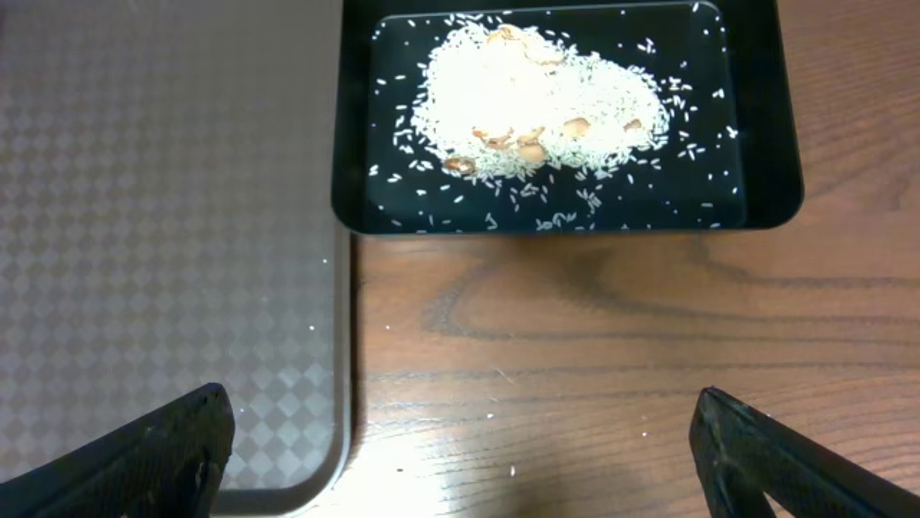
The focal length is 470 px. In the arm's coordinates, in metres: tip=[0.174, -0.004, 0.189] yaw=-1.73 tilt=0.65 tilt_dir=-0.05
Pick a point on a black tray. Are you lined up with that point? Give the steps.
Black tray: at (633, 196)
Going straight down, the gripper lands at: (481, 381)
Gap right in the image ≈ 0.099 m
Gap up in the image ≈ 0.118 m
Image right, in the arm's axes = (cos(yaw), sin(yaw)) = (cos(-1.73), sin(-1.73)) = (-0.159, -0.987)
Image up, in the arm's axes = (-sin(yaw), cos(yaw)) = (0.987, -0.159)
Move = gap right * image right + gap up * image up = 0.099 * (-0.159, -0.987) + 0.118 * (0.987, -0.159) = (0.101, -0.116) m
Target = tip + move = (0.174, -0.004) + (0.101, -0.116) = (0.275, -0.120) m
Distance to move = sqrt(0.101^2 + (-0.116)^2) = 0.154 m
Lined up (within 0.02 m)? 0.154 >= 0.02, so no
